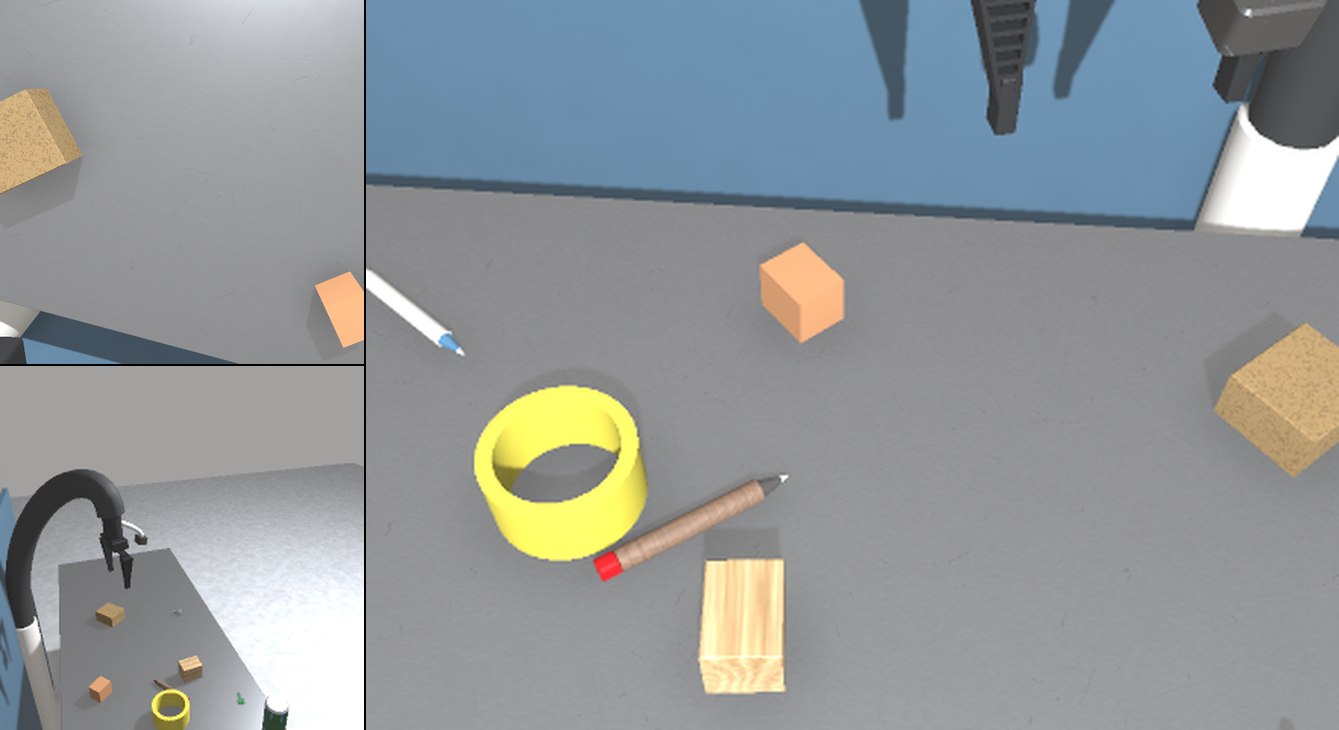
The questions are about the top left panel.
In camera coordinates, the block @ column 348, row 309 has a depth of 345 mm.
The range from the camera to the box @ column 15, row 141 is 334 mm.
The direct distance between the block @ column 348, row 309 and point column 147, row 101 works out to 266 mm.
